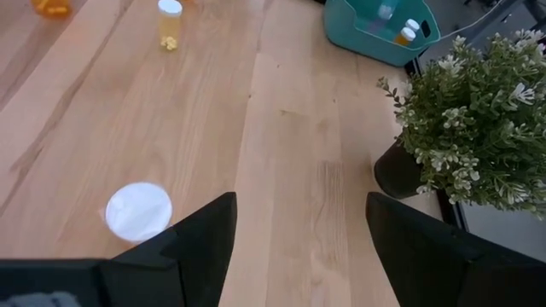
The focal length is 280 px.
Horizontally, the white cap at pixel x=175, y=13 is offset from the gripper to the left.
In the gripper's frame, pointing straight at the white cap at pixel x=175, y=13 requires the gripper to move up.
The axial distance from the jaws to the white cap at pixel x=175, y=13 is 10.5 inches.
